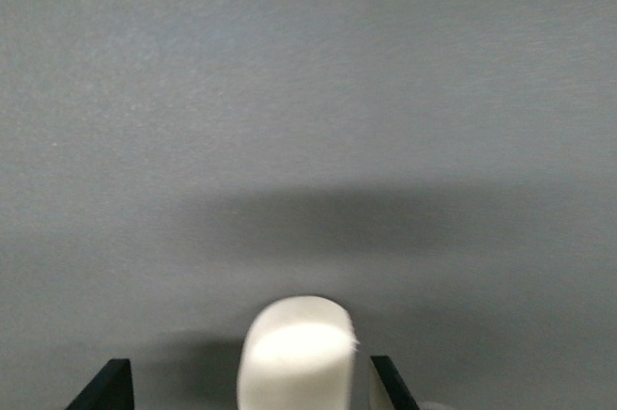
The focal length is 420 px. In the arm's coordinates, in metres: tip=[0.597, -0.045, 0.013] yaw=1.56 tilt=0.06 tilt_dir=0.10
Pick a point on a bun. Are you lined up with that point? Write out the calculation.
Bun: pixel (295, 396)
Where the gripper would land: (252, 385)
Offset right in the image ≈ 0.017 m
Offset up in the image ≈ 0.000 m
Image right, in the arm's axes = (cos(yaw), sin(yaw)) = (cos(1.56), sin(1.56)) = (0.011, 1.000)
Image up, in the arm's axes = (-sin(yaw), cos(yaw)) = (-1.000, 0.011)
Move = offset right × image right + offset up × image up = 0.017 × (0.011, 1.000) + 0.000 × (-1.000, 0.011) = (0.000, 0.017) m
New position = tip + move = (0.597, -0.045) + (0.000, 0.017) = (0.597, -0.028) m
Distance to move = √(0.000² + 0.017²) = 0.017 m
Lined up (within 0.02 m)? 0.017 < 0.02, so yes
